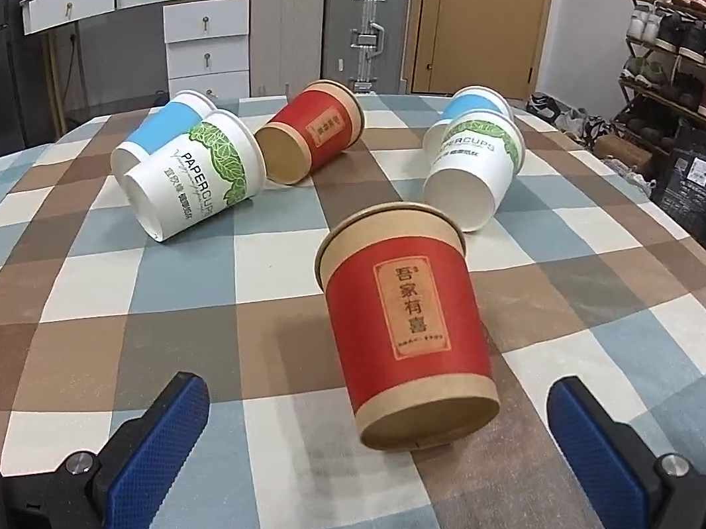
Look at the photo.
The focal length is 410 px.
the depth move for the white-and-green cup at pixel (212, 167) to reach the red paper cup at pixel (389, 269), relative to the camera, is closer
If the robot picked up the red paper cup at pixel (389, 269), it would carry it to the blue cup at pixel (190, 107) by moving it to the left in the frame.
toward the red paper cup at pixel (389, 269), the camera-relative depth direction for the blue cup at pixel (190, 107): closer
Sliding the white-and-green cup at pixel (212, 167) over to the red paper cup at pixel (389, 269) would move it in the image in this vertical direction: down.
Moving the red paper cup at pixel (389, 269) over to the white-and-green cup at pixel (212, 167) requires a horizontal shift in the frame to the left.
The vertical direction in the picture that takes the blue cup at pixel (190, 107) to the red paper cup at pixel (389, 269) is down.
